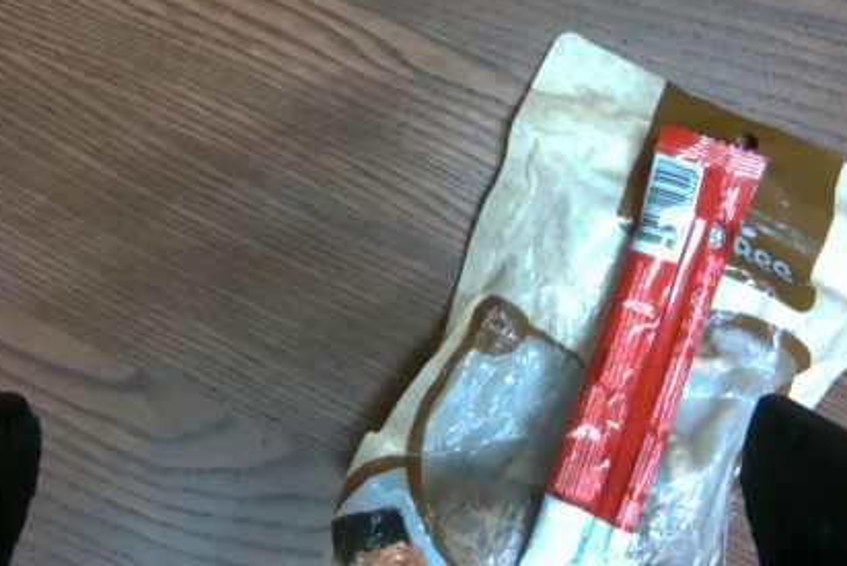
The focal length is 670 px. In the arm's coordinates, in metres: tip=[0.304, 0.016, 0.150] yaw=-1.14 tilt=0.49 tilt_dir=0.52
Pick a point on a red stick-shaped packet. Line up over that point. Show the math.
Red stick-shaped packet: at (706, 173)
Spot straight below the gripper: (398, 301)
Offset right in the picture ≈ 0.099 m
Offset up in the picture ≈ 0.047 m
Picture right, in the arm's axes = (cos(yaw), sin(yaw)) = (cos(-1.14), sin(-1.14)) = (0.418, -0.909)
Picture up, in the arm's axes = (-sin(yaw), cos(yaw)) = (0.909, 0.418)
Move = offset right × picture right + offset up × picture up = 0.099 × (0.418, -0.909) + 0.047 × (0.909, 0.418) = (0.084, -0.070) m
Target = tip + move = (0.304, 0.016) + (0.084, -0.070) = (0.388, -0.054) m
Distance to move = √(0.084² + (-0.070)²) = 0.109 m
Lined up already (within 0.02 m)? 0.109 ≥ 0.02, so no
